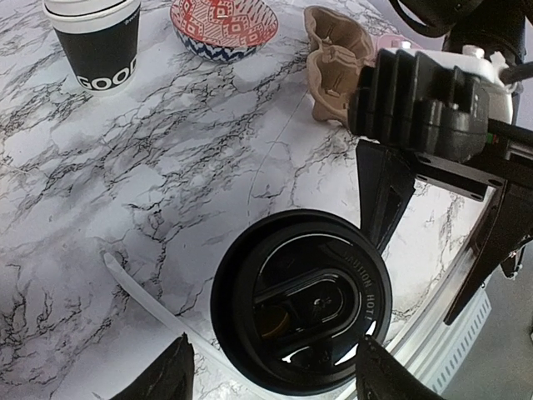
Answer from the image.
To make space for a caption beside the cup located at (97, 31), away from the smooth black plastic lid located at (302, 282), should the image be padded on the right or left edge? Left
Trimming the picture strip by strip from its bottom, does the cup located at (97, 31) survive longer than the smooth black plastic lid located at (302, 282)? Yes
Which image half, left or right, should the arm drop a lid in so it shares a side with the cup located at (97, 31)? Left
